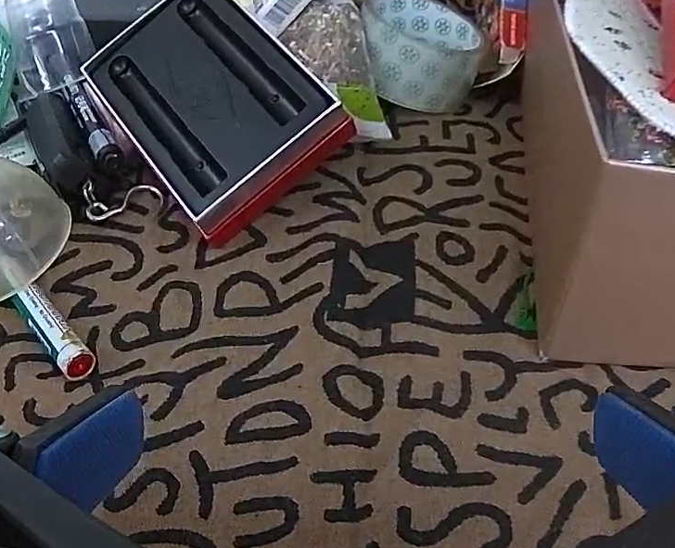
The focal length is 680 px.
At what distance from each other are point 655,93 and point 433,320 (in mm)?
147

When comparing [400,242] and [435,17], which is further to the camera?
[435,17]

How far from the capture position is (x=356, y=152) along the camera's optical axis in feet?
1.362

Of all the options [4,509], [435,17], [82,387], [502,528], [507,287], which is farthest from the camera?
[435,17]

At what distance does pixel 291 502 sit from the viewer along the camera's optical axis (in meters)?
0.268

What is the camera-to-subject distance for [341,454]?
0.927 ft

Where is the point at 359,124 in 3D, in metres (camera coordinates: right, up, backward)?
(0.012, 0.087, -0.397)

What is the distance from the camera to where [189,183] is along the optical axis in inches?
13.90

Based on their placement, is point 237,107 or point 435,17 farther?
point 435,17

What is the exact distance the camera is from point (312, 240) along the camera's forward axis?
366mm

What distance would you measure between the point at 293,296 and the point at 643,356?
17.2 cm

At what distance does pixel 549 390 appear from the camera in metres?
0.300

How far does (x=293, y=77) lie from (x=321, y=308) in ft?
0.402

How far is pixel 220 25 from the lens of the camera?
0.372 metres

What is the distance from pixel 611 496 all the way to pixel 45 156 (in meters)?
0.341

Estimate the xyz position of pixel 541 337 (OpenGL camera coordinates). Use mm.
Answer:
(95, -31, -314)

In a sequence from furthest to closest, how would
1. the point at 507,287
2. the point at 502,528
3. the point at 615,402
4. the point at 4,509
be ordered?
1. the point at 507,287
2. the point at 502,528
3. the point at 615,402
4. the point at 4,509

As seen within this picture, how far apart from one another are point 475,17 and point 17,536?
494 millimetres

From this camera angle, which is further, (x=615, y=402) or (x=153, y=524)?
(x=153, y=524)

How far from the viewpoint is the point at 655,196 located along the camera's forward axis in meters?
0.233

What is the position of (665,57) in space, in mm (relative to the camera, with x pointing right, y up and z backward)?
(146, 95, -274)

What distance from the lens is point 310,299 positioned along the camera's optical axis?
0.340 meters

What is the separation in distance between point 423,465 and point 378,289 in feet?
0.323
